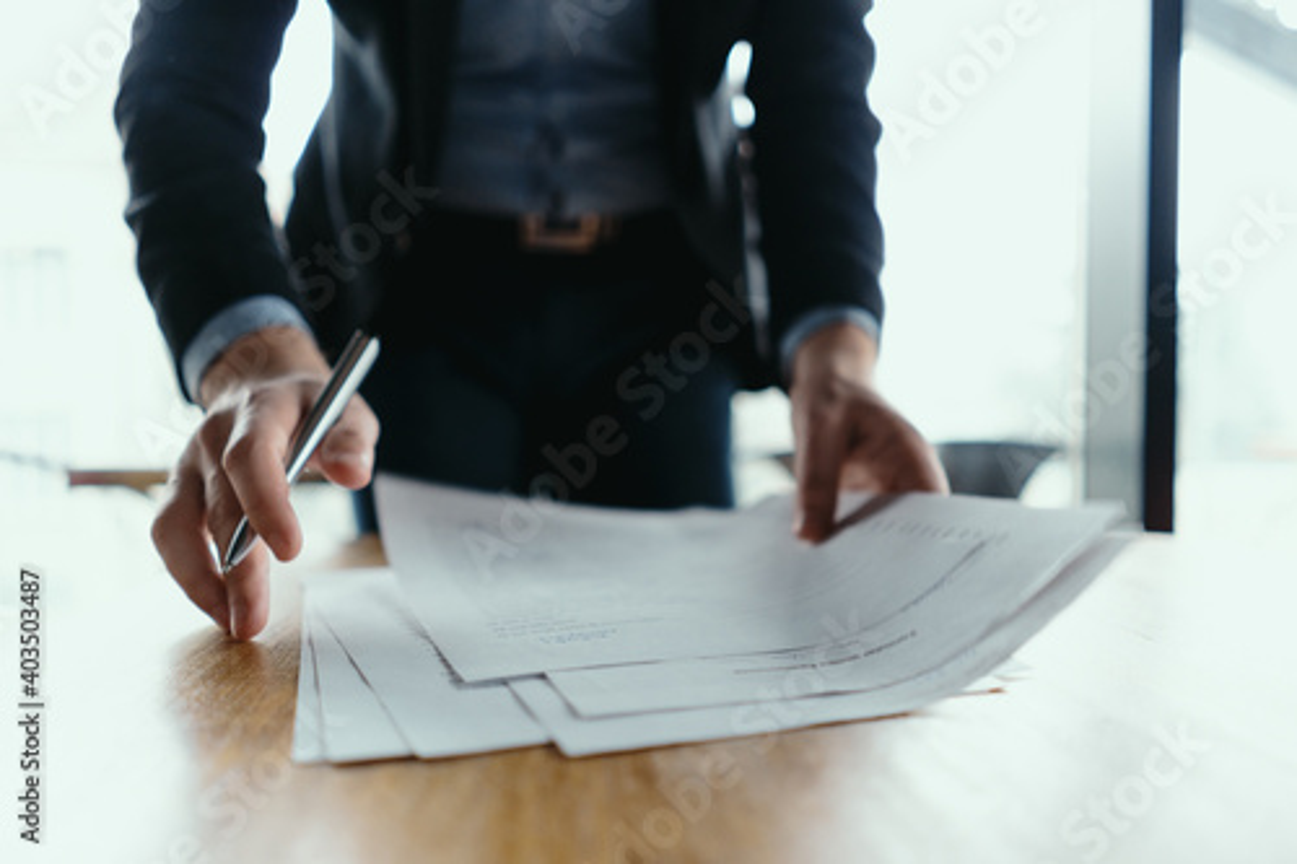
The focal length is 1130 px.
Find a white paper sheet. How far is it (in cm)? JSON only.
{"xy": [821, 704], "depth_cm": 47.2}
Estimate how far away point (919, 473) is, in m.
0.772
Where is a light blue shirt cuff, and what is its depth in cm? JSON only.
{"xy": [234, 330], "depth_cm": 78.0}
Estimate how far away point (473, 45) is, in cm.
105.6
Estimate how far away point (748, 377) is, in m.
1.223
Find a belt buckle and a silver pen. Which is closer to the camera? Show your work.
Belt buckle: pixel (561, 232), depth ≈ 109.1 cm
Silver pen: pixel (315, 429), depth ≈ 59.3 cm
Compare the depths: 59.3 < 109.1
Answer: silver pen
